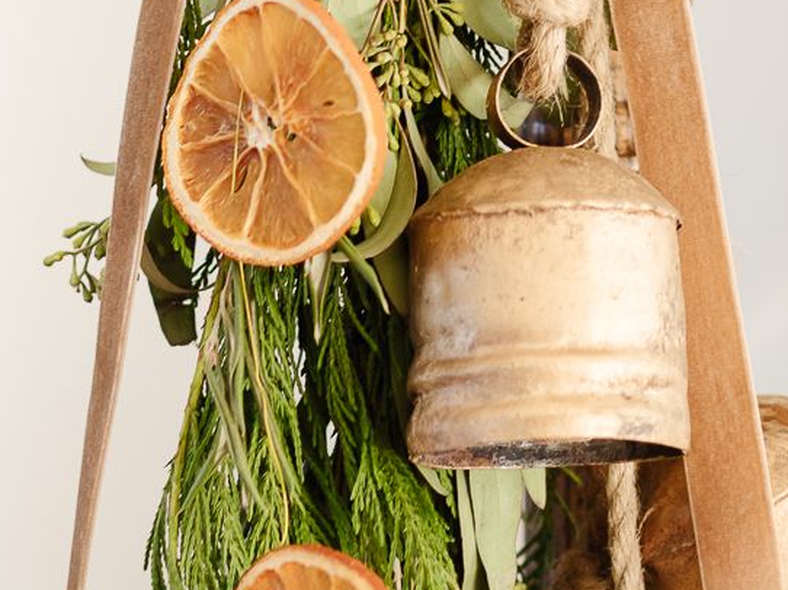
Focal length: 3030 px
Query: distance camera the brass bell at (544, 305)
A: 0.462m
B: 0.681m
Result: B: 0.681m
Query: Please tell me the depth of point (649, 28) as seen from the camera.
A: 0.291m
B: 0.732m
C: 0.462m
D: 0.184m
Result: B: 0.732m
Query: distance camera point (451, 317)
A: 1.294m
B: 0.371m
C: 2.416m
D: 0.692m
Result: D: 0.692m
Query: Depth of point (441, 115) from the viewer?
A: 1.385m
B: 0.758m
Result: B: 0.758m
Query: So how far away from us is point (596, 256) in this picture?
A: 0.458m
B: 0.686m
Result: B: 0.686m
Query: How far is point (441, 115) away from the brass bell at (544, 305)?
A: 0.148m
B: 0.401m
C: 0.244m
D: 0.090m
Result: D: 0.090m
